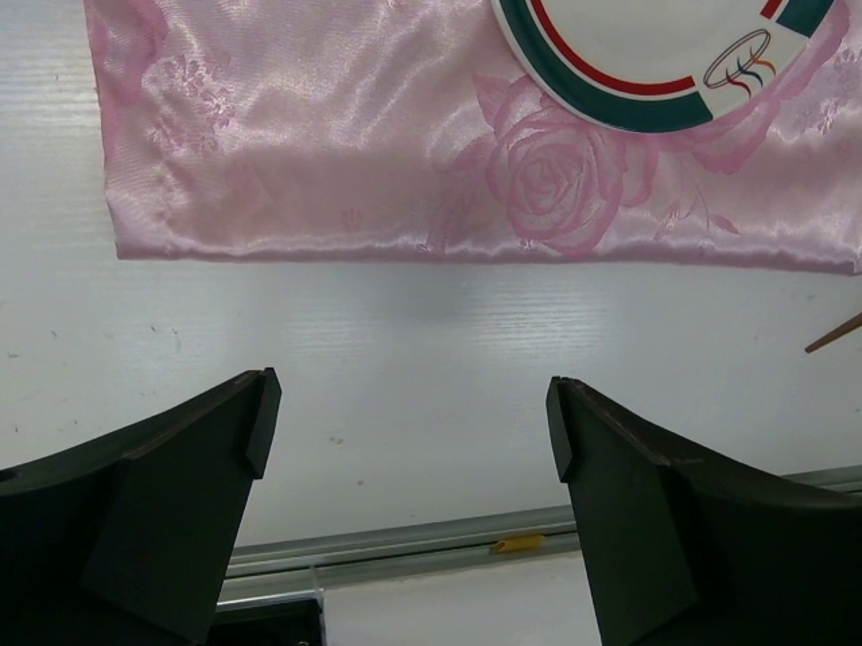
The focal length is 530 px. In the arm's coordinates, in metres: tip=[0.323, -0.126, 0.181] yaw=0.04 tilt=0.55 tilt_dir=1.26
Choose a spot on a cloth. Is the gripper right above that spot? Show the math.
Cloth: at (276, 128)
Spot straight below the gripper: (363, 255)
Error right in the image ≈ -0.040 m
Error up in the image ≈ 0.067 m
Image right, in the arm's axes = (cos(yaw), sin(yaw)) = (cos(0.04), sin(0.04)) = (0.999, 0.040)
Image up, in the arm's axes = (-sin(yaw), cos(yaw)) = (-0.040, 0.999)
Move = error right × image right + error up × image up = -0.040 × (0.999, 0.040) + 0.067 × (-0.040, 0.999) = (-0.043, 0.065) m
Goal = tip + move = (0.323, -0.126) + (-0.043, 0.065) = (0.280, -0.061) m
Length of the move = √((-0.043)² + 0.065²) = 0.078 m
Lined up (within 0.02 m)? 0.078 ≥ 0.02, so no
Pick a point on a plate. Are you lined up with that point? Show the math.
Plate: at (656, 66)
Spot straight below the gripper: (363, 255)
Error right in the image ≈ 0.161 m
Error up in the image ≈ 0.100 m
Image right, in the arm's axes = (cos(yaw), sin(yaw)) = (cos(0.04), sin(0.04)) = (0.999, 0.040)
Image up, in the arm's axes = (-sin(yaw), cos(yaw)) = (-0.040, 0.999)
Move = error right × image right + error up × image up = 0.161 × (0.999, 0.040) + 0.100 × (-0.040, 0.999) = (0.157, 0.106) m
Goal = tip + move = (0.323, -0.126) + (0.157, 0.106) = (0.480, -0.020) m
Length of the move = √(0.157² + 0.106²) = 0.189 m
Lined up (within 0.02 m)? 0.189 ≥ 0.02, so no
